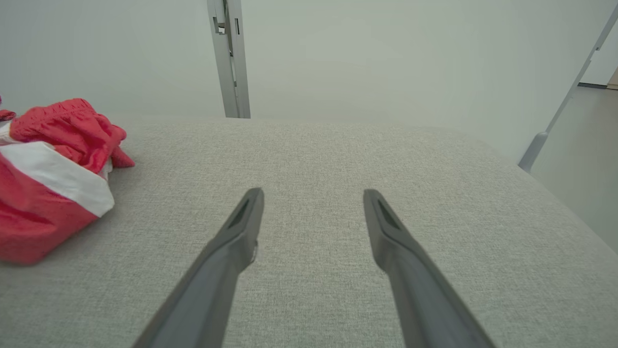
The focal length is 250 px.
ok so the point at [272, 338] and the point at [304, 22], which one is further away from the camera in this shot That would be the point at [304, 22].
How far is the garment at [39, 197] from where the picture was taken? It's 6.8 inches away.
How much greater is the camera distance to the point at [452, 67] than to the point at [363, 323]? The point at [452, 67] is 20.0 inches farther back.
